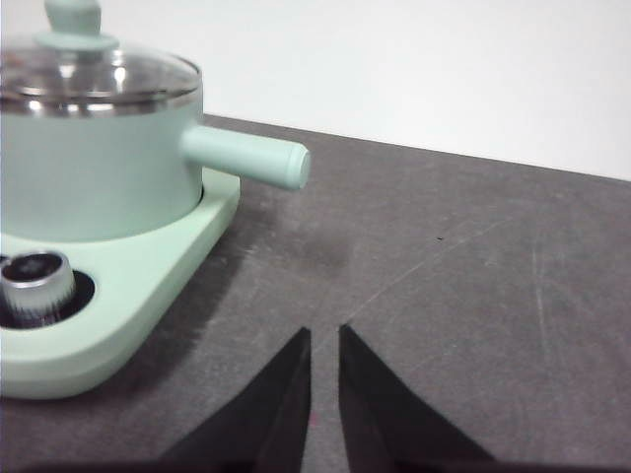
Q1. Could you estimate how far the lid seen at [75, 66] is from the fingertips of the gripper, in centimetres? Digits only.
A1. 24.0

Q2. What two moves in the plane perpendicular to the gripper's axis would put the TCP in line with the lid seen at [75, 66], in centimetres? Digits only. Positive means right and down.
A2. [-14.6, -7.0]

